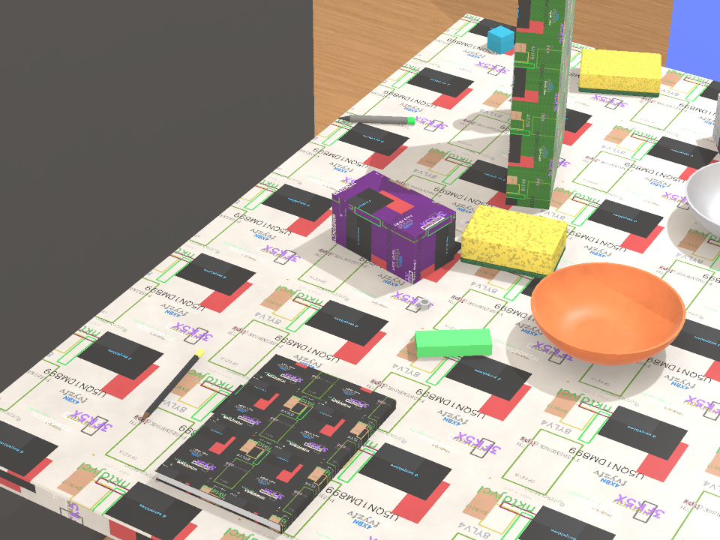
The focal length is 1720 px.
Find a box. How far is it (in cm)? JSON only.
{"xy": [394, 226], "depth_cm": 204.1}
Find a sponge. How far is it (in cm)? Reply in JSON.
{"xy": [620, 73], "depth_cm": 242.9}
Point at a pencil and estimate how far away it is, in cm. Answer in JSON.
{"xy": [173, 383], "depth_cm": 189.8}
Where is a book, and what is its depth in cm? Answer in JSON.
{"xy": [277, 442], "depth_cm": 180.9}
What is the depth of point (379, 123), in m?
2.373
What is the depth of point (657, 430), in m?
1.846
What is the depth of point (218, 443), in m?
1.807
